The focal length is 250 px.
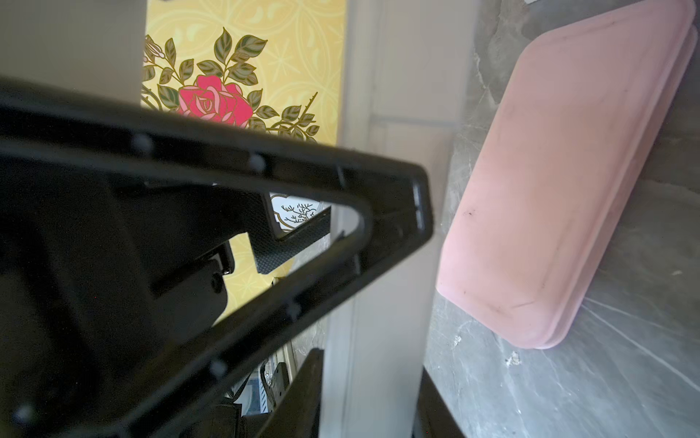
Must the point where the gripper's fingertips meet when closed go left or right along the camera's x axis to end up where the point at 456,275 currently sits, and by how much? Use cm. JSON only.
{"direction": "right", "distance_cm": 7.7}

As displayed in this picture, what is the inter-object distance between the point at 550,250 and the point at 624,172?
0.172 ft

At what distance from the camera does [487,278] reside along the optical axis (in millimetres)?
170

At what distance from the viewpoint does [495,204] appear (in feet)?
0.59

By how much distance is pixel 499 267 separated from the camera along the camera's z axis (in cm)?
16.6

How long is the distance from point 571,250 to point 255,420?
16.49 inches

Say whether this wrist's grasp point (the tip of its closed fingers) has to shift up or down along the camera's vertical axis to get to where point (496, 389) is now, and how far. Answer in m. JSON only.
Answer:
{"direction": "down", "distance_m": 0.061}

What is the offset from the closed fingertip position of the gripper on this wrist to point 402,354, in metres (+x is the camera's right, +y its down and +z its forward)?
(0.012, -0.017, -0.029)

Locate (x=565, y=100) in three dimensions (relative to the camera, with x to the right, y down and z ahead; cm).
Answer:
(13.9, -7.4, 16.2)

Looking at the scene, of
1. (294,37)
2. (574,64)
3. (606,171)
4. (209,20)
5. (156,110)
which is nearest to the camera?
(156,110)

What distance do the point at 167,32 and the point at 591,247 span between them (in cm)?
58.2

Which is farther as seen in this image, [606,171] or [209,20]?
[209,20]

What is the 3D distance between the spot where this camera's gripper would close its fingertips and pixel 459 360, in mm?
144

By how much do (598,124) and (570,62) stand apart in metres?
0.05

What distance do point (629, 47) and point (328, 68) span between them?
0.46 m

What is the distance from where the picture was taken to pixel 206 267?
9.5 centimetres

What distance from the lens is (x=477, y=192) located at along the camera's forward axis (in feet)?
0.64

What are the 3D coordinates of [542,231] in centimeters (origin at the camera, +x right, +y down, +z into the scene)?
(11.6, 0.6, 15.3)

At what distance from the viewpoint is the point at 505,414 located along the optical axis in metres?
0.17

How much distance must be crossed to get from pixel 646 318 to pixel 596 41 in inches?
6.18

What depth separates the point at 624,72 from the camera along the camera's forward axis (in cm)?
14.1

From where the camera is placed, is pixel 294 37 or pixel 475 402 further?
pixel 294 37

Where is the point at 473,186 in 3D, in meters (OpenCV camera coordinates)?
(0.095, -0.025, 0.198)

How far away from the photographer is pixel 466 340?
0.20 metres

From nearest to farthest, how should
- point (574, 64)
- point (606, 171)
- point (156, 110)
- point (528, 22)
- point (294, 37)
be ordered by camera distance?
point (156, 110), point (606, 171), point (574, 64), point (528, 22), point (294, 37)

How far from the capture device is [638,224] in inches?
5.53

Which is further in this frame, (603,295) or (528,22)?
(528,22)
